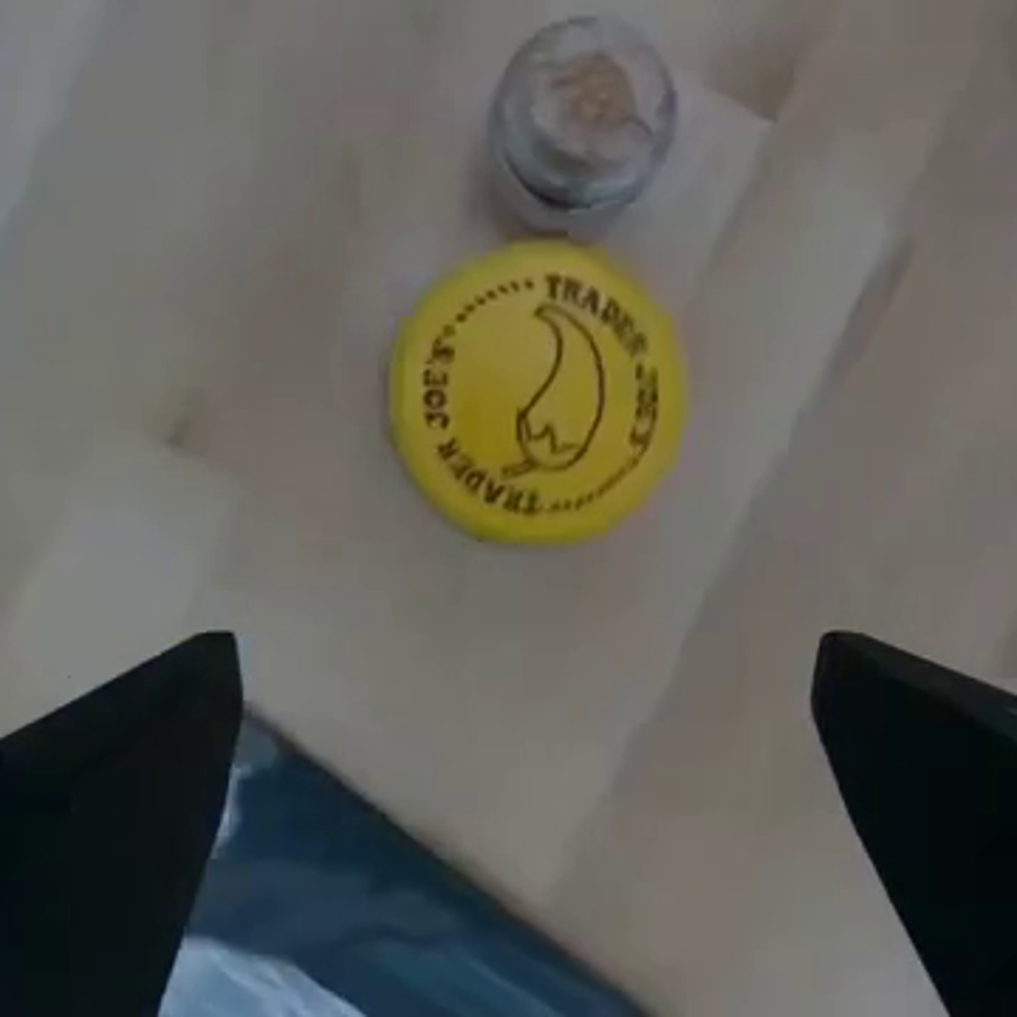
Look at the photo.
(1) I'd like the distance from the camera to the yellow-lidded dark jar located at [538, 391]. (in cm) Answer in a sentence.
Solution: In this image, the depth of the yellow-lidded dark jar located at [538, 391] is roughly 14.6 cm.
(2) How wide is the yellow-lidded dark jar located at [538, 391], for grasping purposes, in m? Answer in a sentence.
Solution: The breadth of the yellow-lidded dark jar located at [538, 391] is about 0.048 m.
